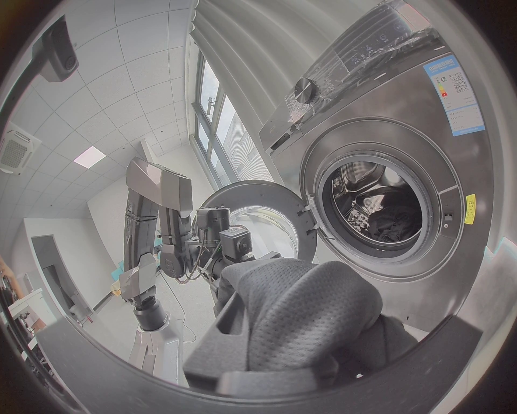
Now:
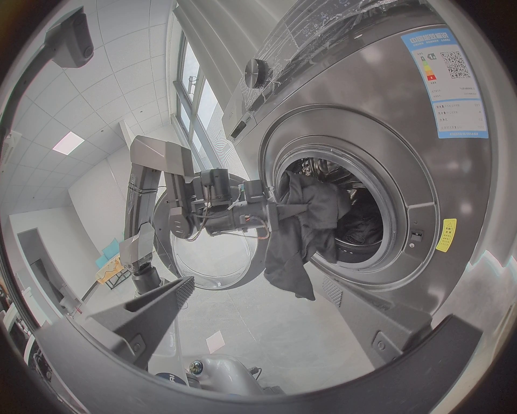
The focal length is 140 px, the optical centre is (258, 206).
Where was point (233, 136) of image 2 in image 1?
[273, 148]
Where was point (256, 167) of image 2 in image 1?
[297, 175]
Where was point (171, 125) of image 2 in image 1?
[189, 145]
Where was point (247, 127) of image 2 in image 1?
[291, 138]
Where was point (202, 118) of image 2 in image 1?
[220, 138]
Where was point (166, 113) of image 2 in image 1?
[185, 134]
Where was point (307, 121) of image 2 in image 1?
[354, 131]
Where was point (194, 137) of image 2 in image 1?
[212, 156]
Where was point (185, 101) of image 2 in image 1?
[203, 122]
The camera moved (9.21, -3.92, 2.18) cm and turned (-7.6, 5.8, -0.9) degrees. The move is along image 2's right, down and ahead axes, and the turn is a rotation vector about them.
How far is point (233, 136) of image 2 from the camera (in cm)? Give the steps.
Same point in image 1: (273, 148)
Lens distortion: too large to triangulate
Depth ≈ 42.4 cm
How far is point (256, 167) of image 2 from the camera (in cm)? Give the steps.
Same point in image 1: (297, 175)
Lens distortion: small
With the camera's turn undone = (297, 175) rotated by (7.6, -5.8, 0.9) degrees = (284, 156)
Parallax in x = 284 − 256 = 28 px
Pixels from centre = 284 − 258 = 26 px
Depth = (focal length × move right − pixels from centre × move ahead) ÷ parallax = (140 × 9.21 − 26 × 2.18) ÷ 28 = (1289.4 − 56.68) ÷ 28 = 1232.72 ÷ 28 = 44.0 cm
